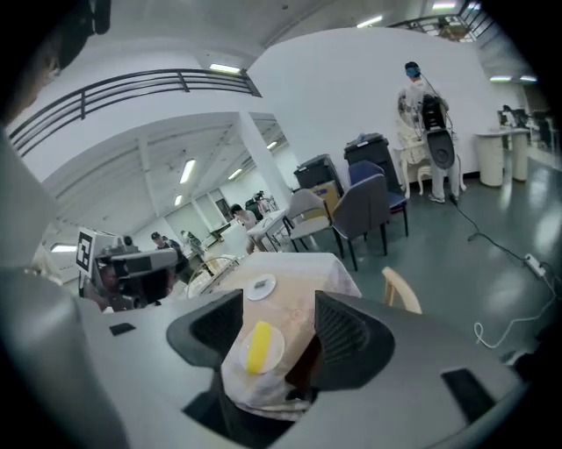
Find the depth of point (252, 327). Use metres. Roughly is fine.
Roughly 0.40 m.

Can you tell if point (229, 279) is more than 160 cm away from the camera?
No

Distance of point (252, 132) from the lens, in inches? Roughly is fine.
73 in or so.

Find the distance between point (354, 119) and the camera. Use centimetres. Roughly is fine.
I'd say 159 cm.

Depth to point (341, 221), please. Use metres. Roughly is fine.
The depth is 0.85 m.

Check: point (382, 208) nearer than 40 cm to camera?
No

